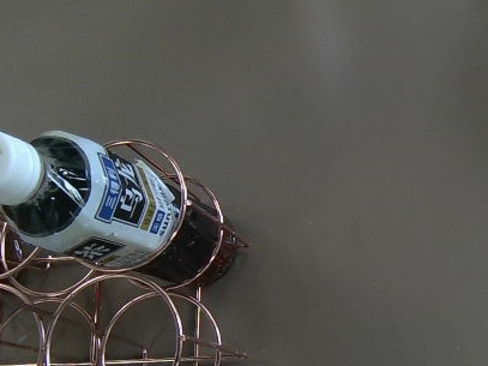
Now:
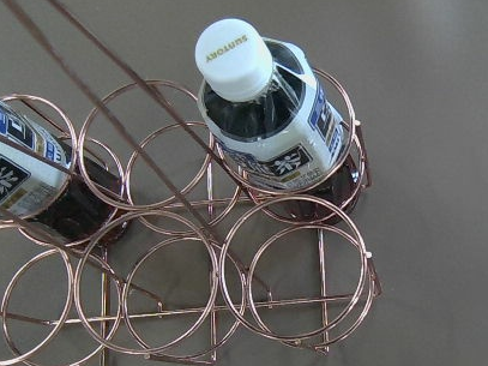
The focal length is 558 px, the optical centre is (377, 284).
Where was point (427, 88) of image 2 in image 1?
[314, 148]
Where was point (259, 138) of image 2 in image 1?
[46, 234]
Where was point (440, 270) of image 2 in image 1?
[310, 335]
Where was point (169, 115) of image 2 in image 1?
hidden
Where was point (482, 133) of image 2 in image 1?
[364, 196]
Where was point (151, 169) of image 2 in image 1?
hidden
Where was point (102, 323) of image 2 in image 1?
out of view
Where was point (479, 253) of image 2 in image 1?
[349, 320]
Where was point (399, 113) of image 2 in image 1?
[285, 173]
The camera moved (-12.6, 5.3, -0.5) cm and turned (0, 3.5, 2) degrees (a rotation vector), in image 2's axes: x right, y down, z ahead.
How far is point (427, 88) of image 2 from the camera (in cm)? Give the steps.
In image 1: (314, 148)
Lens distortion: small
With the camera's turn undone = (314, 148) rotated by (0, -3.5, -2) degrees = (274, 150)
Disparity in x = 274 - 427 = -153 px
Pixels from centre = 274 - 377 = -103 px
Depth = (focal length * move right - pixels from centre * move ahead) / disparity = (558 * (-12.6) - (-103) * (-0.5)) / (-153) = (-7030.8 - 51.5) / (-153) = -7082.3 / (-153) = 46.3 cm
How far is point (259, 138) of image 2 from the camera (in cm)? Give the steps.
In image 1: (46, 234)
Lens distortion: small
With the camera's turn undone = (46, 234) rotated by (0, -3.5, -2) degrees = (-4, 245)
Disparity in x = -4 - 259 = -263 px
Pixels from centre = -4 - 377 = -381 px
Depth = (focal length * move right - pixels from centre * move ahead) / disparity = (558 * (-12.6) - (-381) * (-0.5)) / (-263) = (-7030.8 - 190.5) / (-263) = -7221.3 / (-263) = 27.5 cm
